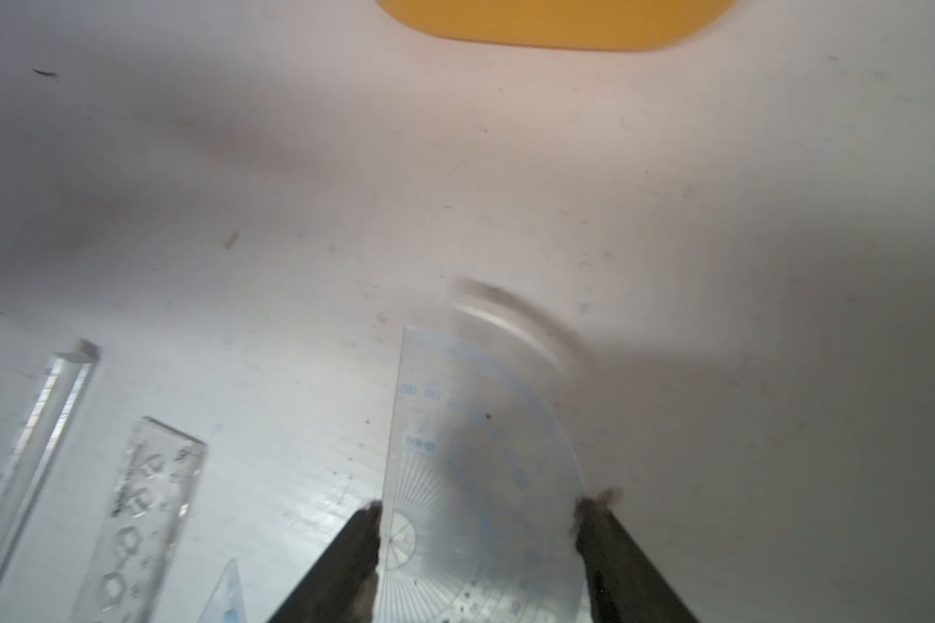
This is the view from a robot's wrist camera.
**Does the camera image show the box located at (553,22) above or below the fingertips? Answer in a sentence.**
The box located at (553,22) appears above the fingertips in the camera image.

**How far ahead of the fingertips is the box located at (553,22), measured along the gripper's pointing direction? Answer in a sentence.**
The forward distance from the fingertips along the gripper's pointing direction to the box located at (553,22) is 0.085 m.

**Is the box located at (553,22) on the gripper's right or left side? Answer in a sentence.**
To bring the tool in line with the box located at (553,22), nudge it right.

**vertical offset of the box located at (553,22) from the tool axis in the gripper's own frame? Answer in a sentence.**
The up/down offset of the box located at (553,22) from the tool axis, in the tool frame, is 0.116 m up.

